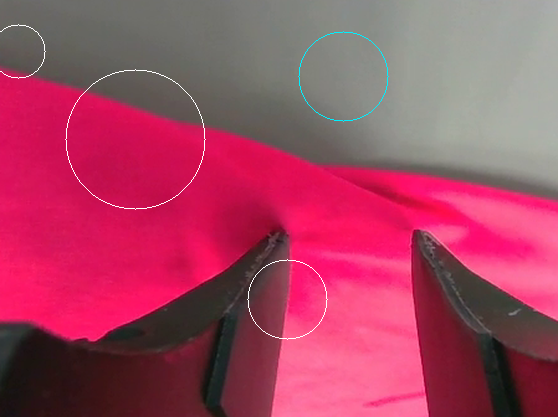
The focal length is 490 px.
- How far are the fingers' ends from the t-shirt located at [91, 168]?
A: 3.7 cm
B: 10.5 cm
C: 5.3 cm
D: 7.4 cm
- D
